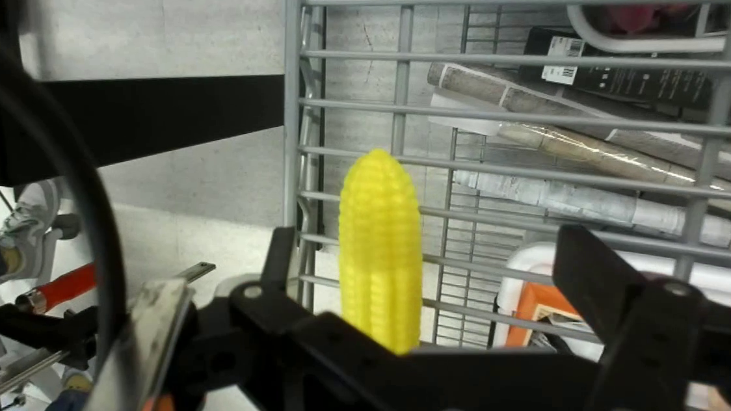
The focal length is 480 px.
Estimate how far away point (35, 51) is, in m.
1.17
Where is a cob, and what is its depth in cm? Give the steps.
Pixel: (380, 246)
Endpoints: (339, 251), (421, 251)
Span in the image = 421 - 339 = 82 px
Real span: about 3.1 cm
Distance from the camera = focal length * real span / span in the image = 480 * 3.1 / 82 = 18.1 cm
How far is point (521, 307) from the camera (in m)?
0.58
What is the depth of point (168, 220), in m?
1.15
